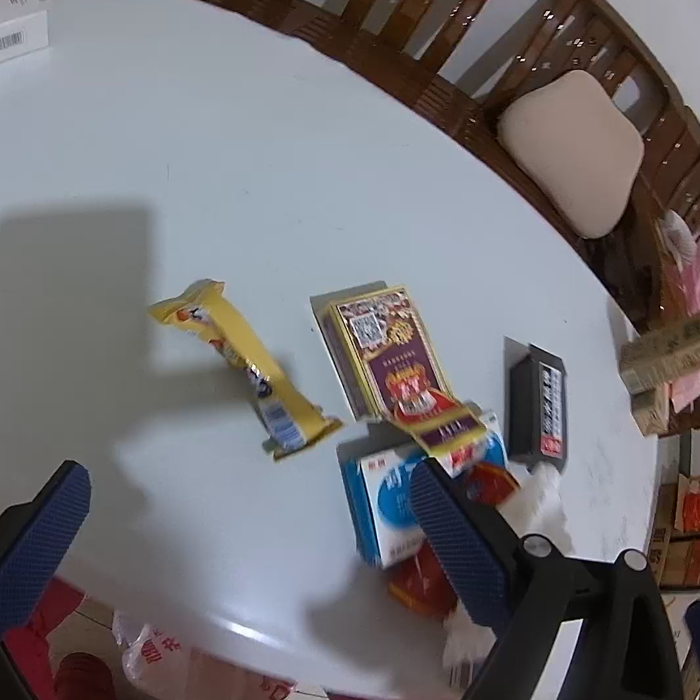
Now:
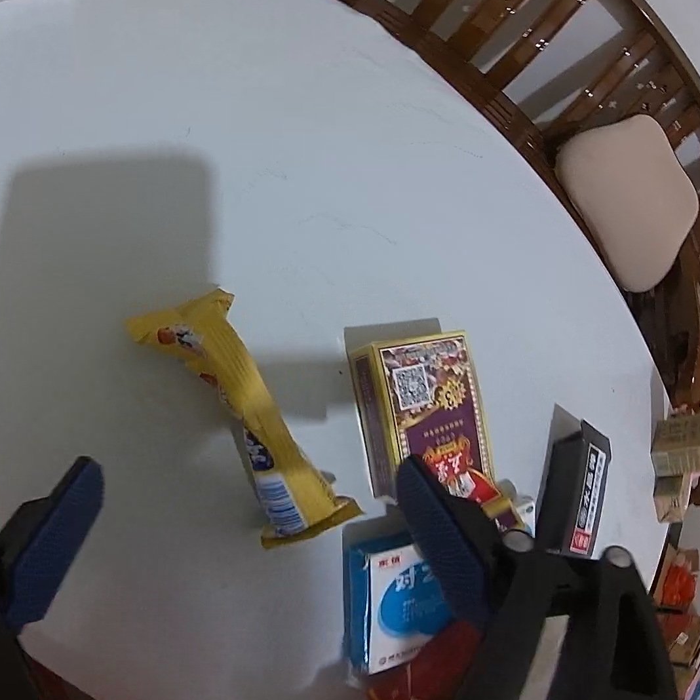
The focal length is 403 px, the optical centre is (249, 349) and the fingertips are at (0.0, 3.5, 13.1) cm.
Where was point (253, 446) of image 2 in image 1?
[256, 382]
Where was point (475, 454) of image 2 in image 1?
[430, 376]
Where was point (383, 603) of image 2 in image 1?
[380, 500]
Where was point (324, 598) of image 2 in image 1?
[331, 499]
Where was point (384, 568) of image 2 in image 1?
[373, 470]
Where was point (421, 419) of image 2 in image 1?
[378, 353]
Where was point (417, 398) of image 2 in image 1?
[373, 338]
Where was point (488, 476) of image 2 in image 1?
[446, 392]
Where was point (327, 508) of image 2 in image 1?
[319, 425]
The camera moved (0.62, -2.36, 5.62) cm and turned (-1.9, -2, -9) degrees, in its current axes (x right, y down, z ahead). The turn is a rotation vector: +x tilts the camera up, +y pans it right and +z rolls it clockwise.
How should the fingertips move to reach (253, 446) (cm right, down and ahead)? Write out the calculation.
Same point in image 1: (256, 382)
Lens distortion: small
With the camera's turn undone = (256, 382) rotated by (1.9, 2, 9) degrees = (266, 370)
Disparity in y = 370 - 446 = -76 px
Pixels from centre = 370 - 349 = 21 px
Depth = (focal length · move down - pixels from centre · move ahead) / disparity = (403 · (-2.36) - 21 · 5.62) / (-76) = (-951.08 - 118.02) / (-76) = -1069.1 / (-76) = 14.1 cm
Right of the camera = (x - centre x) · depth / focal length = (253 - 249) · 14.1 / 403 = 0.1 cm
Down from the camera = (y - centre y) · depth / focal length = (446 - 349) · 14.1 / 403 = 3.4 cm
Offset = (right, down, depth) - fingertips = (0.1, 3.4, 14.1) - (0.0, 3.5, 13.1) = (0.1, -0.1, 1.0) cm
Between the fingers? maybe
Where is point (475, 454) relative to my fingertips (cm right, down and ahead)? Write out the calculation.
Same point in image 1: (430, 376)
Lens distortion: too large to triangulate
Depth by eye ≈ 16.4 cm
Right of the camera ≈ 10.7 cm
Down from the camera ≈ 5.0 cm
Offset = (right, down, depth) - fingertips = (10.7, 5.0, 16.4) - (0.0, 3.5, 13.1) = (10.7, 1.5, 3.3) cm
Between the fingers? no
